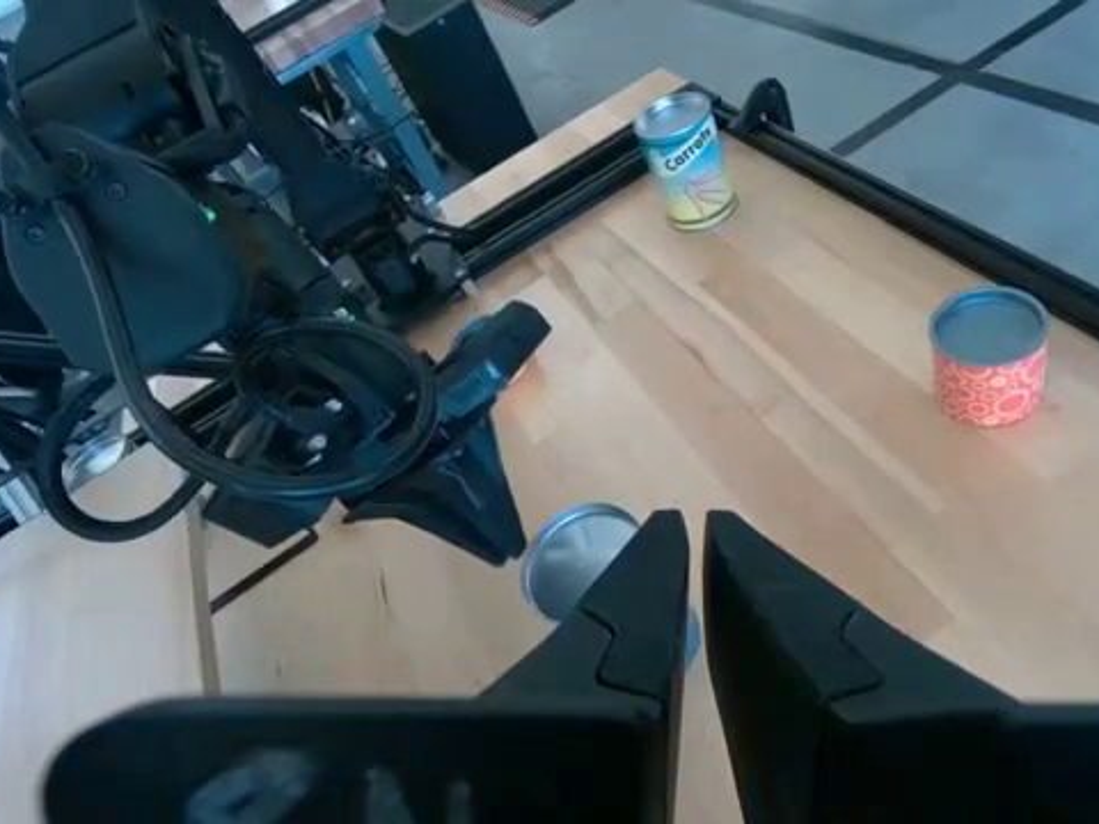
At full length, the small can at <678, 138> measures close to 11.6 centimeters.
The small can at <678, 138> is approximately 5.9 centimeters in width.
